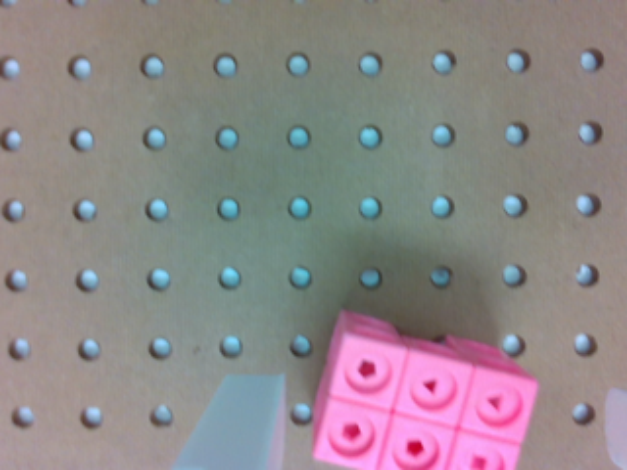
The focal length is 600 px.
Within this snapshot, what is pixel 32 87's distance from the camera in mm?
209

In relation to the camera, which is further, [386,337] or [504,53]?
[504,53]

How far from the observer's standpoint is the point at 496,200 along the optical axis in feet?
0.69

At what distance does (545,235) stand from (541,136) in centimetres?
3.5

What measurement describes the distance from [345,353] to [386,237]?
0.05 meters

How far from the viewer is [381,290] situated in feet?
0.70

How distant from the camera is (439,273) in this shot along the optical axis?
21.3 centimetres

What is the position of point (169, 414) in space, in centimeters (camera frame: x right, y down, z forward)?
(-5.2, 6.5, 21.6)

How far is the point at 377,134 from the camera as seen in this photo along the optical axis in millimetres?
209

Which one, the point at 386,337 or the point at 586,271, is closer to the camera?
the point at 386,337

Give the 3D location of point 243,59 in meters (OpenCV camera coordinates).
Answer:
(-0.024, -0.060, 0.208)

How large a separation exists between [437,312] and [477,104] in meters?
0.07

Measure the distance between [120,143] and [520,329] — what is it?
0.15 meters

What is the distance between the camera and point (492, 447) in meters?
0.18

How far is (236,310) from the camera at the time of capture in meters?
0.21

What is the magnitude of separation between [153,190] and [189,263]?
0.093 ft

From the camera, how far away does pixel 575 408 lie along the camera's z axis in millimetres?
216

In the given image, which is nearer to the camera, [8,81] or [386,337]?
[386,337]

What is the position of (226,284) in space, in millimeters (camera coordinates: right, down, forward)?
(-31, 18, 213)

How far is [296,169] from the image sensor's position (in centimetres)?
21.0

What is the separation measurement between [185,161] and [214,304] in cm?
5.1
